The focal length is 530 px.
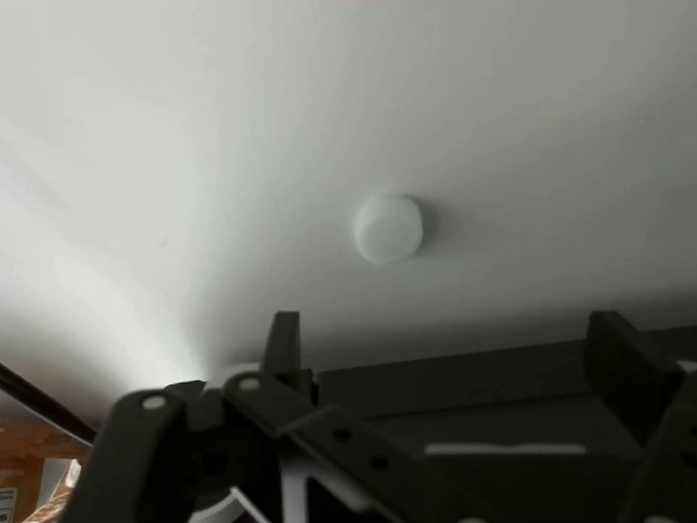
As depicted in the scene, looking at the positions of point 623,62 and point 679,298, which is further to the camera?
point 679,298

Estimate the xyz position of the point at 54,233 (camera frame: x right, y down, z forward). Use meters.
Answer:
(-0.118, -0.011, 0.213)

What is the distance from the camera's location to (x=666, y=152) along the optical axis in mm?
197

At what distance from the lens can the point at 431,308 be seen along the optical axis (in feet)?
0.78

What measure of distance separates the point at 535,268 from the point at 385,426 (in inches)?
3.60

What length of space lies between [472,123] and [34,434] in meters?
0.24

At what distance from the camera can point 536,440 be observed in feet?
0.64

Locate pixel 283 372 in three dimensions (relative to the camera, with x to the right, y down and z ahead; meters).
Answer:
(-0.015, 0.026, 0.125)

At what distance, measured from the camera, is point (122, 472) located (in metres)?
0.09

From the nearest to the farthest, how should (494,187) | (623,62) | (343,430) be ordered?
(343,430), (623,62), (494,187)

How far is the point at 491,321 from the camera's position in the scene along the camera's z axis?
0.24 meters

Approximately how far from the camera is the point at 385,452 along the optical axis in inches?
3.40

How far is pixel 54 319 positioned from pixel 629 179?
0.813 ft

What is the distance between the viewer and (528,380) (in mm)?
208

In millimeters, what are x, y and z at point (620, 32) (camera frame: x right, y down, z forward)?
(88, -74, 173)

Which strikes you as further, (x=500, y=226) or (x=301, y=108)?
(x=500, y=226)

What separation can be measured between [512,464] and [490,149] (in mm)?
130

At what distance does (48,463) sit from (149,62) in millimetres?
190

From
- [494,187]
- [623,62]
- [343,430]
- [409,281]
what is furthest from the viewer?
[409,281]

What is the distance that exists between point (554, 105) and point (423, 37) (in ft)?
0.17

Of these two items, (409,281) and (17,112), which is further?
(409,281)

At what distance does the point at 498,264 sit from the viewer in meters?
0.23

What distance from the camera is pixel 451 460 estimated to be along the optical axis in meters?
0.09
